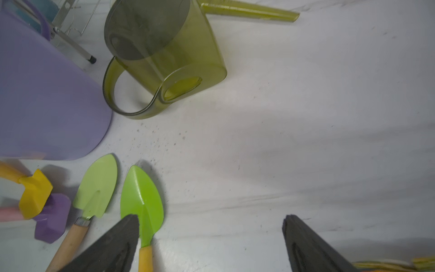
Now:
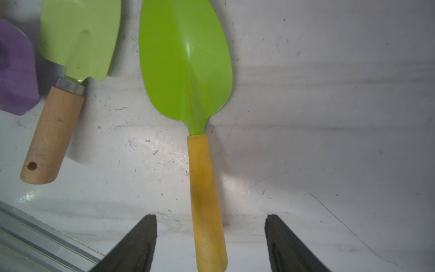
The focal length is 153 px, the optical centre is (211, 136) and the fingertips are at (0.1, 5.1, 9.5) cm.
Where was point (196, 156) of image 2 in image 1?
[140, 263]
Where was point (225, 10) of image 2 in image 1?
[161, 179]
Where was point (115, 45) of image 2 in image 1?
[111, 197]
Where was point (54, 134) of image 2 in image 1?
[65, 254]
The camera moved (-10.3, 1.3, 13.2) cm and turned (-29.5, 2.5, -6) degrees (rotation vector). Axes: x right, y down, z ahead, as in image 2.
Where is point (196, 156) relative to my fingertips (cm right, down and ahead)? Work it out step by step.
In image 1: (140, 263)
Lens distortion: small
Corrected for the turn = (140, 263) rotated by (29.5, -2.5, 6) degrees = (141, 159)
Parallax in x = 141 - 196 = -55 px
Pixels from centre = 141 - 211 = -70 px
Depth = (focal length * move right - pixels from centre * move ahead) / parallax = (153 * (-10.3) - (-70) * 13.2) / (-55) = (-1575.9 - (-924)) / (-55) = -651.9 / (-55) = 11.9 cm
Right of the camera = (x - centre x) * depth / focal length = (196 - 211) * 11.9 / 153 = -1.2 cm
Down from the camera = (y - centre y) * depth / focal length = (156 - 136) * 11.9 / 153 = 1.6 cm
From the fingertips = (right, down, depth) - fingertips = (-1.2, 1.6, 11.9) - (0.1, 5.1, 9.5) = (-1.3, -3.5, 2.4) cm
Would closing now pinch that exact spot? no
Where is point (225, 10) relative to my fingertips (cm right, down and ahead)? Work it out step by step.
In image 1: (161, 179)
Lens distortion: small, but non-square pixels can throw off triangulation
Estimated depth ~ 11.4 cm
Right of the camera ~ 1.1 cm
Down from the camera ~ -8.8 cm
From the fingertips = (right, down, depth) - fingertips = (1.1, -8.8, 11.4) - (0.1, 5.1, 9.5) = (1.0, -13.9, 1.9) cm
Would closing now pinch that exact spot? no
